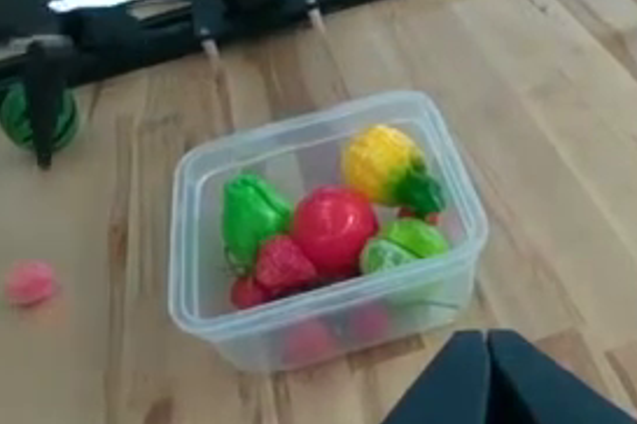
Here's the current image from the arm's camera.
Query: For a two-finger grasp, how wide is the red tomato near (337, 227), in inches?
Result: around 1.9 inches
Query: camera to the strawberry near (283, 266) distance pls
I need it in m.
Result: around 0.441 metres
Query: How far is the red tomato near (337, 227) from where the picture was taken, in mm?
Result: around 440 millimetres
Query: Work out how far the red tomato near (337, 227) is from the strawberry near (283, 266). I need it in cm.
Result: around 3.9 centimetres
